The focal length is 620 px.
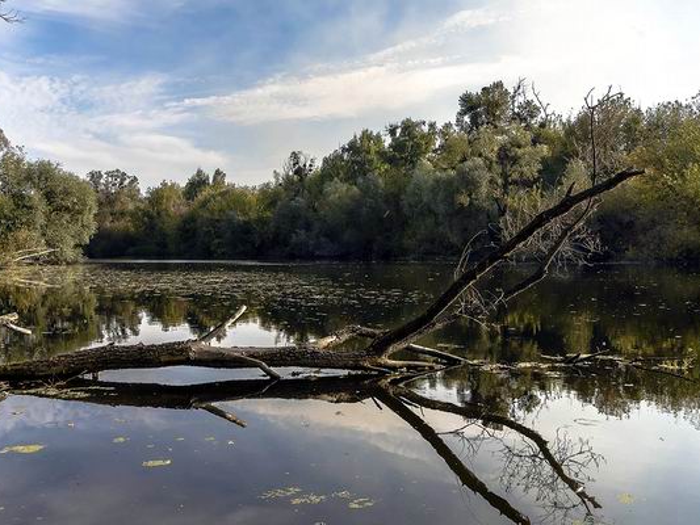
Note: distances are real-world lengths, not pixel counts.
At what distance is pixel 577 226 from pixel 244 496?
23.8 ft

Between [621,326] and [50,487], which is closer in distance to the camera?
[50,487]

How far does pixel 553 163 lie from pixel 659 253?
13.8 m

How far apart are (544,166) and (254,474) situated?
57.9 metres

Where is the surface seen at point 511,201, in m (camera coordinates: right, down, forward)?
(13.27, -5.02, 51.53)

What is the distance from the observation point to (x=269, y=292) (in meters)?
29.9

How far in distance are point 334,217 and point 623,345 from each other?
58.3m

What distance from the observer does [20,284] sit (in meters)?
35.1

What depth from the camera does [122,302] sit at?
25.8 meters

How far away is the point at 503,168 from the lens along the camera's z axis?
56.6 meters

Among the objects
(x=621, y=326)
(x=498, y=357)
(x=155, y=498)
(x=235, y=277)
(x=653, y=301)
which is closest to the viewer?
(x=155, y=498)

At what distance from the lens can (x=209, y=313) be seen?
70.6ft

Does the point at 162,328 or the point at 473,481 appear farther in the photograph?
the point at 162,328

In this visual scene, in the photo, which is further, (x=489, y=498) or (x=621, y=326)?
(x=621, y=326)

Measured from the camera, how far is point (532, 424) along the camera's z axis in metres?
8.51

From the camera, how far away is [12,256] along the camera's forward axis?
21246 mm

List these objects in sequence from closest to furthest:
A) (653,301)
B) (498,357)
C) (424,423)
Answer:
1. (424,423)
2. (498,357)
3. (653,301)

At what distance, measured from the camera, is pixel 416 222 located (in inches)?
2561

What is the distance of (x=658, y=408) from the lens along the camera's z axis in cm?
927

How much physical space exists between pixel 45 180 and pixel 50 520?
53.5 metres

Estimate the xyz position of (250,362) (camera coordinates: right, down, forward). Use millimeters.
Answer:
(-1729, 1739, 10753)

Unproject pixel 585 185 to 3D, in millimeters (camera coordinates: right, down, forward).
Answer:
(4371, -1430, 11694)

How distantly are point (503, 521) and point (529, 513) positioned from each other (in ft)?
1.09
